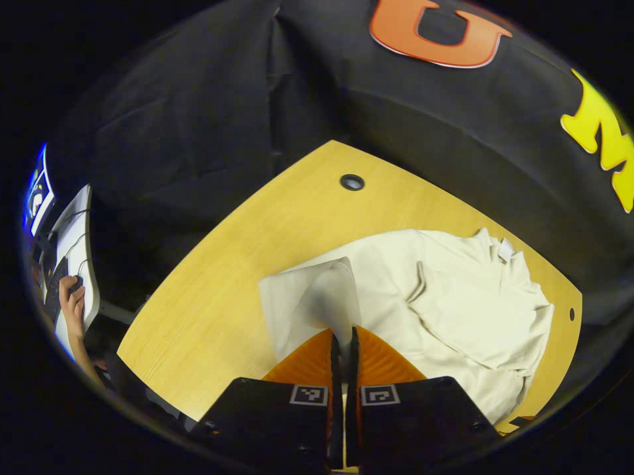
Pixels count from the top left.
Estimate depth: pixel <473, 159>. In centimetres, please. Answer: 32.7
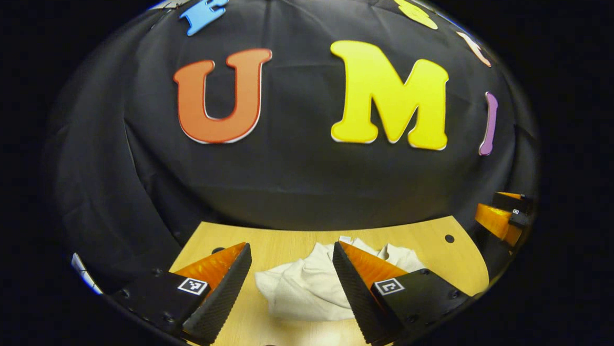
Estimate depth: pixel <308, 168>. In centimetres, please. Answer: 40.0
